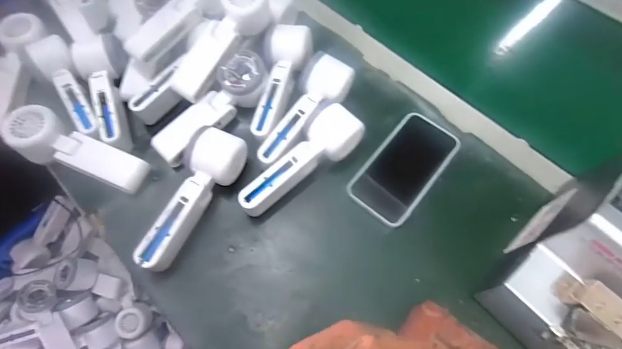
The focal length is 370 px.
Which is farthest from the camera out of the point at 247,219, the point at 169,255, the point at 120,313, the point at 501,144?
the point at 120,313

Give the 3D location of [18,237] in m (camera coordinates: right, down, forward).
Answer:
(-0.549, 0.118, 0.695)

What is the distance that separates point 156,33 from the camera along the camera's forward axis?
44.9 centimetres

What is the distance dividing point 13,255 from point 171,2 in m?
0.570

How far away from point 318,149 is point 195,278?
19.1 centimetres

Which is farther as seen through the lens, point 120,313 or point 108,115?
point 120,313

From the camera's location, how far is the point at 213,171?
15.83 inches

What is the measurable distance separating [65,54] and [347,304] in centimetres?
46.3

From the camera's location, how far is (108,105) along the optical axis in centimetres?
43.0

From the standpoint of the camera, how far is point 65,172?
0.426 metres

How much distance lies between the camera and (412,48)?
0.938 m

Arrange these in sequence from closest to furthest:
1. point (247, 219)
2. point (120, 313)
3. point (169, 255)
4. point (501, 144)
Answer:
point (169, 255) → point (247, 219) → point (501, 144) → point (120, 313)

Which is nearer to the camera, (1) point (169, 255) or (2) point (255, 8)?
(1) point (169, 255)

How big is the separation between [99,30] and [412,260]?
49.8 cm

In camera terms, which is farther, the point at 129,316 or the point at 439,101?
the point at 129,316

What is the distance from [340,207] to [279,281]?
4.07 inches

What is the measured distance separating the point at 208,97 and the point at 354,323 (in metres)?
0.310

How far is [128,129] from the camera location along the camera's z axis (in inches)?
17.81

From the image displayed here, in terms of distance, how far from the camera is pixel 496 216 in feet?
1.432

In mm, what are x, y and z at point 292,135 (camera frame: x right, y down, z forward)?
(-22, -45, 427)

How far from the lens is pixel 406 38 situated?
929 millimetres

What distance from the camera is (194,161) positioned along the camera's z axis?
0.401 metres

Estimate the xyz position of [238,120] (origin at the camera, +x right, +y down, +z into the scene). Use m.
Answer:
(-0.096, -0.071, 0.491)
